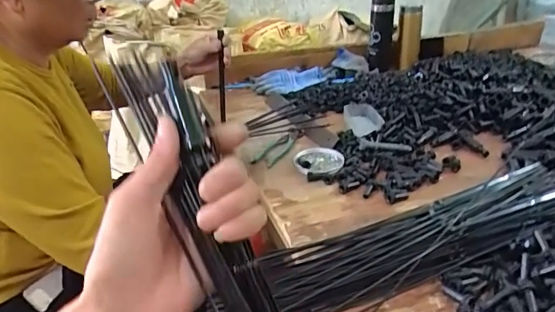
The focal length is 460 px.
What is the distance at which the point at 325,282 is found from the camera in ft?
1.79

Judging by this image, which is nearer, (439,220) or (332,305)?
(332,305)

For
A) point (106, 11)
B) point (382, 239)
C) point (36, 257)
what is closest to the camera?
point (382, 239)

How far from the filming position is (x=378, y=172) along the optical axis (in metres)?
0.79

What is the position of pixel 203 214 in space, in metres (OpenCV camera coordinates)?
(-0.043, 0.034, 0.268)

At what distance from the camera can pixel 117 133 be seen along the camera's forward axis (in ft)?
7.29

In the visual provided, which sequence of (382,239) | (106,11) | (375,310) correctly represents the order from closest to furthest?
(375,310) → (382,239) → (106,11)

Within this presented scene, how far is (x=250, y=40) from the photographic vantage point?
2.25m

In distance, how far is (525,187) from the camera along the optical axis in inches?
26.45

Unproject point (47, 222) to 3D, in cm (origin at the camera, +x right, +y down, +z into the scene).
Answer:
(-32.0, 9.2, 64.5)

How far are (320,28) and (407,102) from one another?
1414 mm

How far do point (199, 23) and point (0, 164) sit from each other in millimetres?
1771

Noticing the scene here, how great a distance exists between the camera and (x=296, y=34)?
7.290ft

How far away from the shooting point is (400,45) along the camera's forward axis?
4.182 ft

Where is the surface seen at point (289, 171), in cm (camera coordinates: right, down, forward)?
(2.2, 2.7, 82.5)

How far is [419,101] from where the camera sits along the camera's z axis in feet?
3.23

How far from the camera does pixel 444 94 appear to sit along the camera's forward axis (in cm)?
99.7

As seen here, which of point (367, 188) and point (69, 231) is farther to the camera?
point (367, 188)

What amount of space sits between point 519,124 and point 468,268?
1.500 ft

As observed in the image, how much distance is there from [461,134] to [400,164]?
18.2 cm

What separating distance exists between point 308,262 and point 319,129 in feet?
1.35

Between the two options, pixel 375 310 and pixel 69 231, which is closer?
pixel 375 310

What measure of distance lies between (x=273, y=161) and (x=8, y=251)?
451 millimetres
